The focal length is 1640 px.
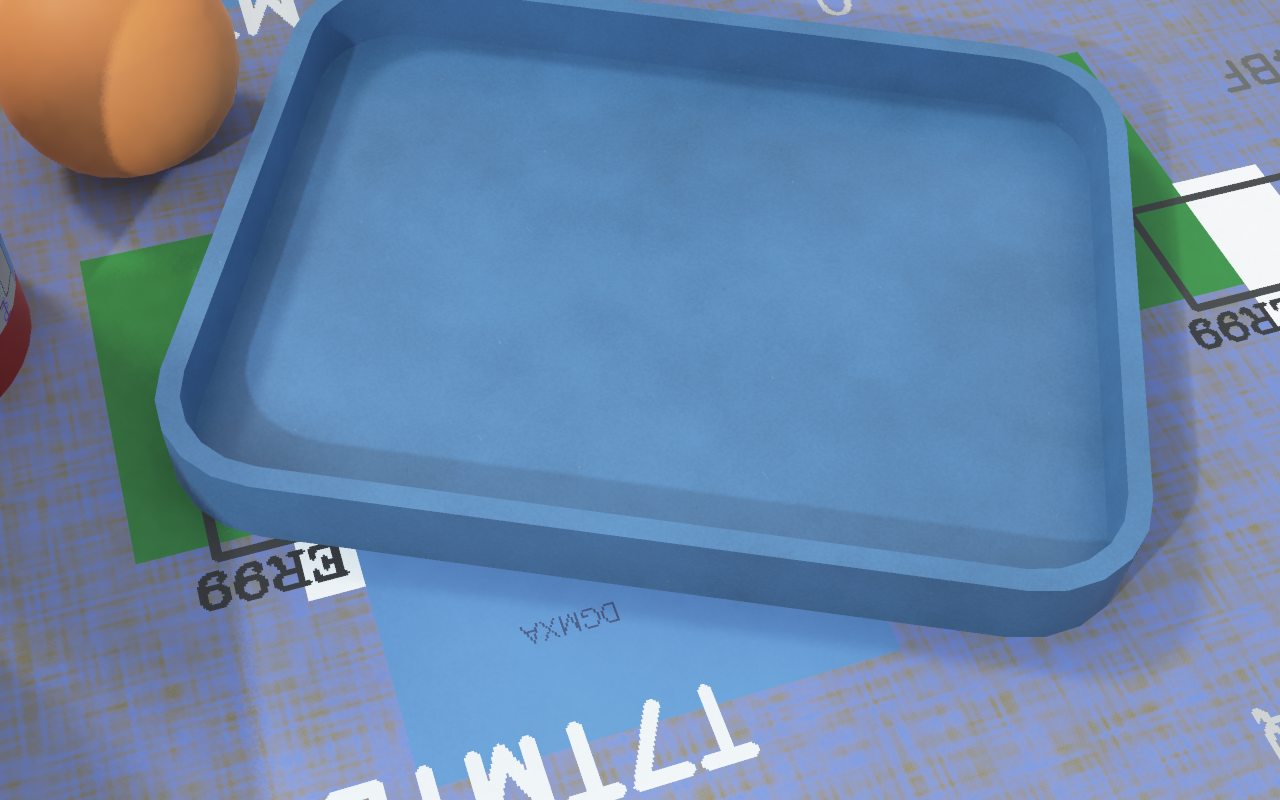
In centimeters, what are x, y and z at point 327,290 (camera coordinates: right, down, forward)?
(-7.7, -2.7, 40.2)

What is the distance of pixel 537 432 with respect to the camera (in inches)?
14.94

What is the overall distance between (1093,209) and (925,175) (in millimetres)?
44

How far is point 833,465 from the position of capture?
37.7 centimetres

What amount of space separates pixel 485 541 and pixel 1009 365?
13.6 cm

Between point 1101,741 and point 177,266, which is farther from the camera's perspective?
point 177,266

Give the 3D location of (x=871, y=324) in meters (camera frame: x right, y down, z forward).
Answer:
(0.057, -0.019, 0.403)

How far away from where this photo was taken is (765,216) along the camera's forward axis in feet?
1.390

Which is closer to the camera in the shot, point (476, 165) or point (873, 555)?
point (873, 555)

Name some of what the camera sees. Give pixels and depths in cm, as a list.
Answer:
- tray (679, 311): 40.3 cm

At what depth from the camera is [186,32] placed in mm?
394

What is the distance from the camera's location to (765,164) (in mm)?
435

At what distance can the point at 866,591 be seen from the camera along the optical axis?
0.348 m

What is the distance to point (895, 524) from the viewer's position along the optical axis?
368 mm

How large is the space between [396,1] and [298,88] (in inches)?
1.68

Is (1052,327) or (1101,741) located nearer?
(1101,741)

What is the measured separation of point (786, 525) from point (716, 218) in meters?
0.094

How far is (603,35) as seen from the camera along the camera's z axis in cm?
45.1
